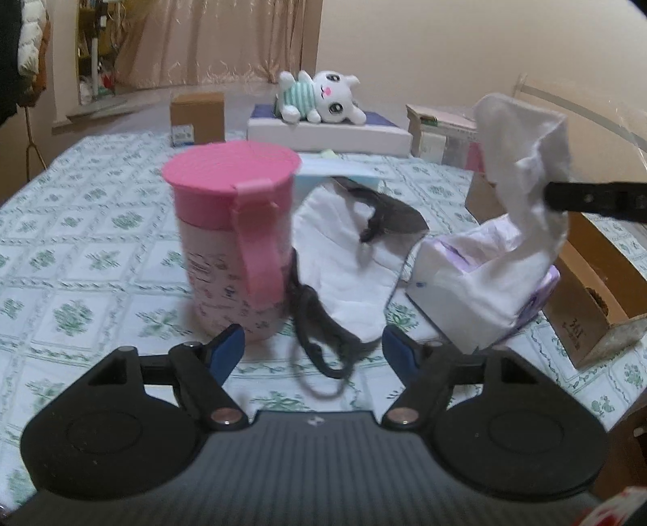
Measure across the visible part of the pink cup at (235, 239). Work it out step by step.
True span: about 7.4 cm
Edge pixels: (180, 234), (291, 245)
Apparent span = sqrt((291 - 180)^2 + (245 - 234)^2) = 112 px
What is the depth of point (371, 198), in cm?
28.6
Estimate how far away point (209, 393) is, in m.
0.068
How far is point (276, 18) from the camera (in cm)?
155.2
